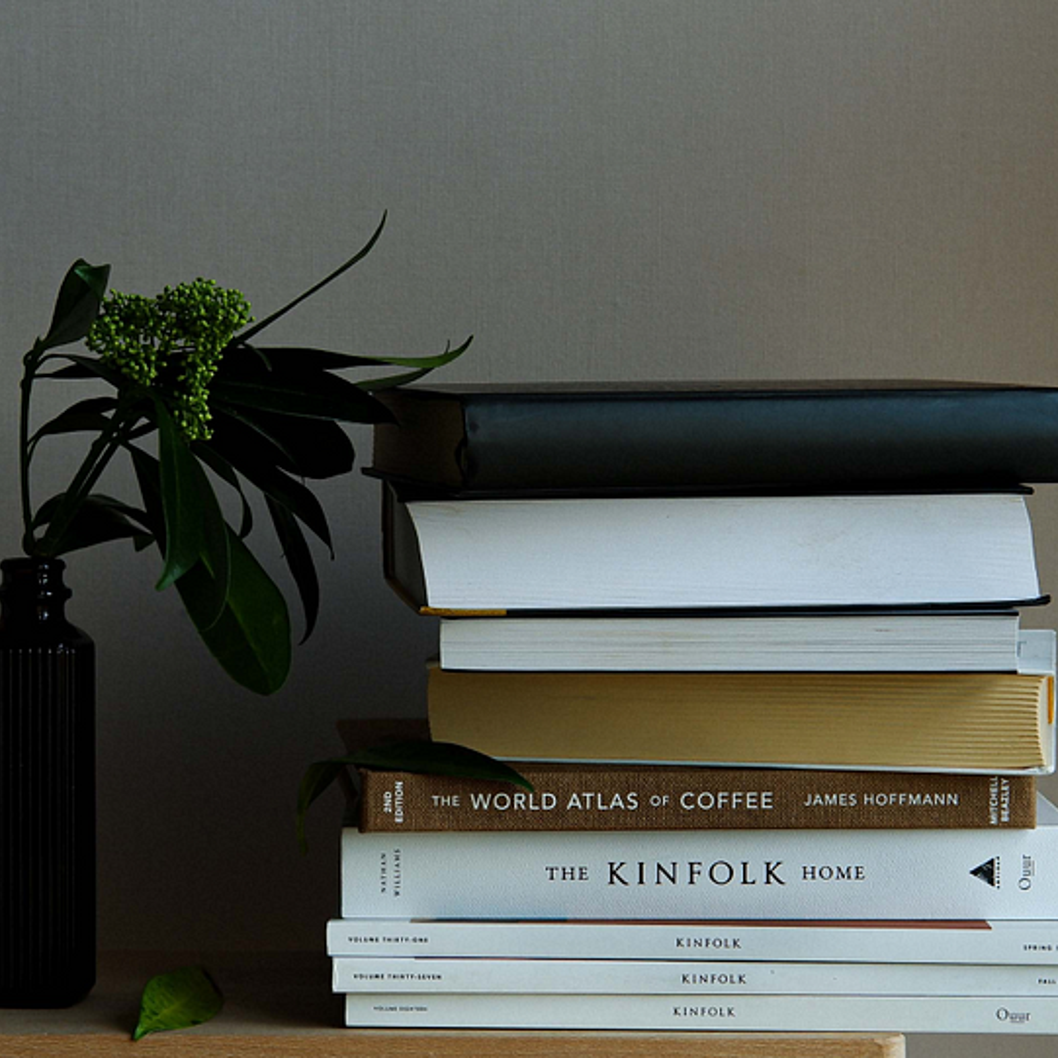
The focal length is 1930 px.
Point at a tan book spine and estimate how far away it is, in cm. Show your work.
Location: (695, 800)
Opposite edges: (358, 806), (1031, 800)
Apparent size = sqrt((1031 - 358)**2 + (806 - 800)**2) = 673 px
Physical size ~ 25.7 cm
Distance = focal length * physical size / apparent size = 1930 * 25.7 / 673 = 73.7 cm
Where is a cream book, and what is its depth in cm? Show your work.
Location: (759, 720)
Opposite edges: (429, 714), (1055, 720)
Apparent size = sqrt((1055 - 429)**2 + (720 - 714)**2) = 626 px
Physical size ~ 23.9 cm
Distance = focal length * physical size / apparent size = 1930 * 23.9 / 626 = 73.7 cm
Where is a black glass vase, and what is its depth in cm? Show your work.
Location: (30, 796)
Opposite edges: (30, 560), (30, 1004)
Apparent size = 1004 - 560 = 444 px
Physical size ~ 17.7 cm
Distance = focal length * physical size / apparent size = 1930 * 17.7 / 444 = 76.9 cm
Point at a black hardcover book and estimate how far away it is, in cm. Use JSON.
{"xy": [724, 435], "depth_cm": 71.4}
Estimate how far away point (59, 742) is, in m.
0.769
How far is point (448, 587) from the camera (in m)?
0.720
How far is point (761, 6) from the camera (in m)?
0.947
